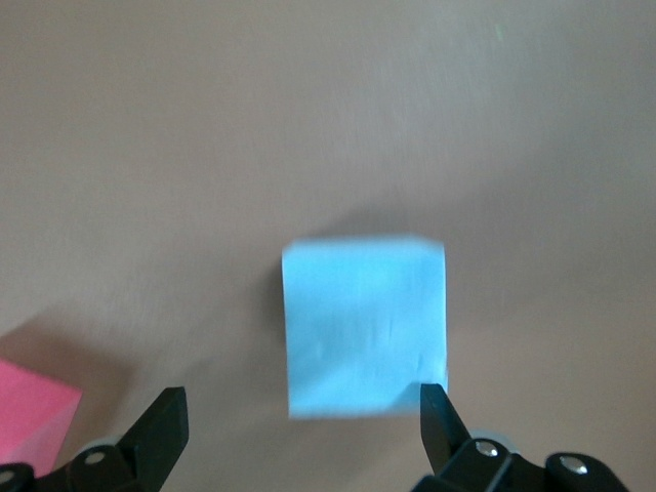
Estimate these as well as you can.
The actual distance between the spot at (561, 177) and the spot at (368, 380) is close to 0.142 meters.
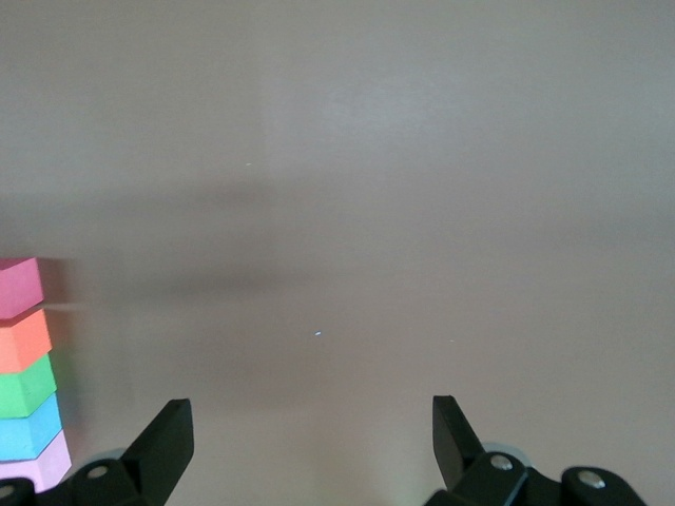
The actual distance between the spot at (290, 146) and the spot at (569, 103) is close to 0.360 meters.
